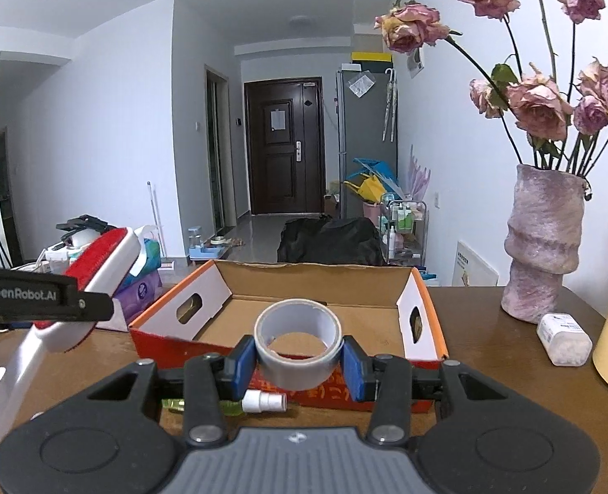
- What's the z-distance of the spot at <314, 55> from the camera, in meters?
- 4.013 meters
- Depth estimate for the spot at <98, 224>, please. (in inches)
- 18.3 inches
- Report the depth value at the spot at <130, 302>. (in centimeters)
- 42.4 centimeters
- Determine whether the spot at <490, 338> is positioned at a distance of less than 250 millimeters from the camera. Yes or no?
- No
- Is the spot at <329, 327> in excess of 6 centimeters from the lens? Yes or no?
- Yes
